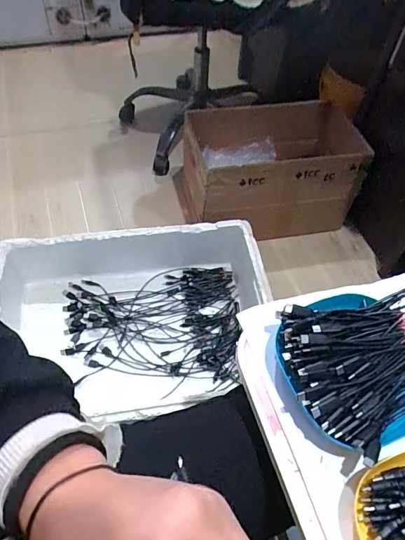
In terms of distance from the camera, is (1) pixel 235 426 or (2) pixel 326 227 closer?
(1) pixel 235 426

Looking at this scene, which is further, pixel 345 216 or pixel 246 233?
pixel 345 216

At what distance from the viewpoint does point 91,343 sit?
94.3 centimetres

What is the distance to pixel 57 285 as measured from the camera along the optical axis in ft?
3.353

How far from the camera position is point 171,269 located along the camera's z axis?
107.2cm

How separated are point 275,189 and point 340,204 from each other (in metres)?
0.224

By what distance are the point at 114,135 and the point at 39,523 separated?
136.4cm

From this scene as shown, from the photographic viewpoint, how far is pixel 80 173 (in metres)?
1.441

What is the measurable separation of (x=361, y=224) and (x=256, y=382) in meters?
0.925

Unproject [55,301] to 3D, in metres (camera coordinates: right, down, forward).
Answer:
(-0.360, 0.078, 1.002)

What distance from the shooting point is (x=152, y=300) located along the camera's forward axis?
1024mm

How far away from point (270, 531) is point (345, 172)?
87.1cm

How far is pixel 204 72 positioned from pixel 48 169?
2.168 feet

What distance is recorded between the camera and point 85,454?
0.788ft

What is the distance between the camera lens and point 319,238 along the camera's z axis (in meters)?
1.211

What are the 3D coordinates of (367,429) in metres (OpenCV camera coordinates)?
(0.140, 0.135, 0.349)

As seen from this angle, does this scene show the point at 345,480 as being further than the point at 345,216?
No

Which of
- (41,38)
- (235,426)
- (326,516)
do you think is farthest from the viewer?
(41,38)

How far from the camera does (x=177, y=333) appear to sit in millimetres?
975

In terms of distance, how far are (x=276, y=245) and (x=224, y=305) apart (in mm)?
297

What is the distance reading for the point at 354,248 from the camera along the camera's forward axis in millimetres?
1216

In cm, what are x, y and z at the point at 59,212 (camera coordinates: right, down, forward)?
(-45.1, -18.2, 129.4)

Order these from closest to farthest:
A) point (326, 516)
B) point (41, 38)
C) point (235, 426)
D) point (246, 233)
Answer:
point (326, 516), point (235, 426), point (246, 233), point (41, 38)
